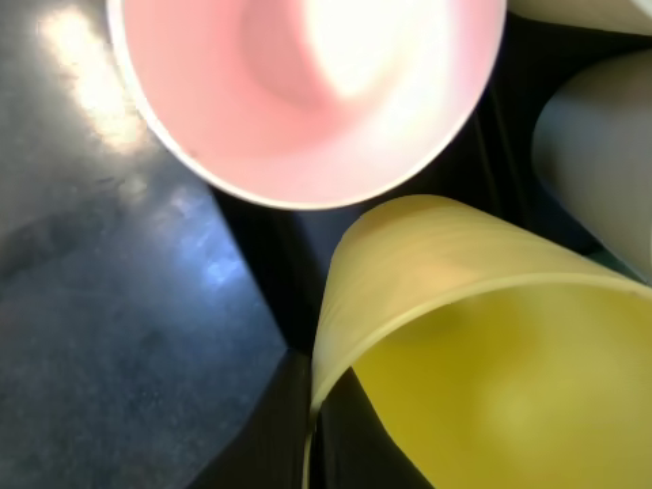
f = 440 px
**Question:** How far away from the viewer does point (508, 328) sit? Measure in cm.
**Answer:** 15.1 centimetres

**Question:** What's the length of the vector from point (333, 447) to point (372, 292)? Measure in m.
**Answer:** 0.039 metres

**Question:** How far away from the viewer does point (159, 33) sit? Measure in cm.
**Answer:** 9.4 centimetres

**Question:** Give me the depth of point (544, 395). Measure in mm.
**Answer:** 135 millimetres

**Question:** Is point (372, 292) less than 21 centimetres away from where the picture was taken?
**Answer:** Yes

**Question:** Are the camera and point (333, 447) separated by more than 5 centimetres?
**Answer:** Yes

